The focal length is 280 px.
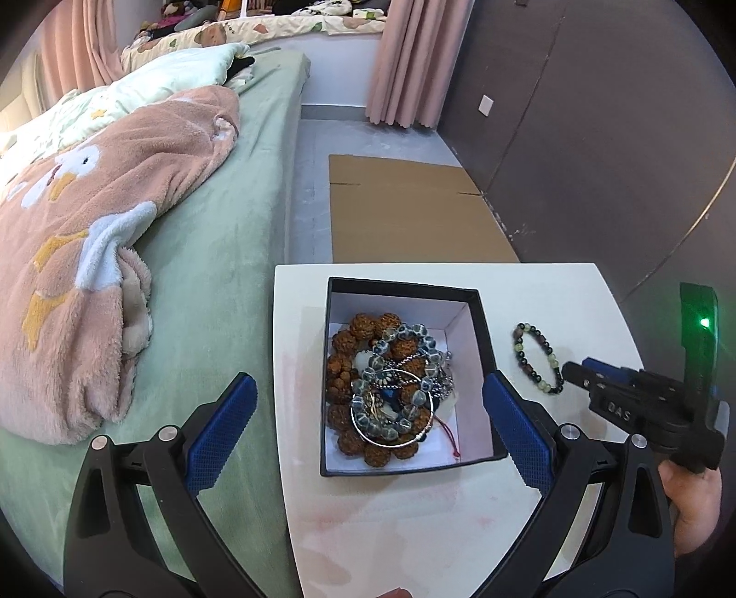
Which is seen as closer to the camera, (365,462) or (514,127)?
(365,462)

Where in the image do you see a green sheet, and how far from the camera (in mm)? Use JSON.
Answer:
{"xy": [221, 257], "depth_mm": 249}

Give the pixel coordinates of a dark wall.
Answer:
(598,137)

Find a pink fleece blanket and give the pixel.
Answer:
(92, 221)

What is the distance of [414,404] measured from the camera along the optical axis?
161 millimetres

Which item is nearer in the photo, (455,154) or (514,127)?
(514,127)

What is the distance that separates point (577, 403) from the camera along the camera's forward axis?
8.43 inches

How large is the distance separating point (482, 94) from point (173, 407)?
1.53m

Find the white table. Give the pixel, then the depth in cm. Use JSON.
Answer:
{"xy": [528, 294], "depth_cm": 28.1}

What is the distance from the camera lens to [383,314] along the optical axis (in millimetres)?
193

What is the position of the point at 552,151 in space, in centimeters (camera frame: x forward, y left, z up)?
(73.1, -63.5, 49.6)

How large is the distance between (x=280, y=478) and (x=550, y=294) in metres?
0.33

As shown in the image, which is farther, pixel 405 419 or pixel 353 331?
pixel 353 331

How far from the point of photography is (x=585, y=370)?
0.18 metres

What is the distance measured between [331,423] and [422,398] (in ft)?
0.20

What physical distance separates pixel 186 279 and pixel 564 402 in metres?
0.38

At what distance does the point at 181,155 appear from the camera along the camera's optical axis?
0.965 feet

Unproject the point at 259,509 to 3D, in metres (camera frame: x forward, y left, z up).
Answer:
(0.142, 0.075, -0.147)

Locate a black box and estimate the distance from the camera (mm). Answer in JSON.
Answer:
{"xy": [405, 285], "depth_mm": 190}

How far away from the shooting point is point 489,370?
16.6cm

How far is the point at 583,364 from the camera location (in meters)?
0.21

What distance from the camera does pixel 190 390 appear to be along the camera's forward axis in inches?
6.95
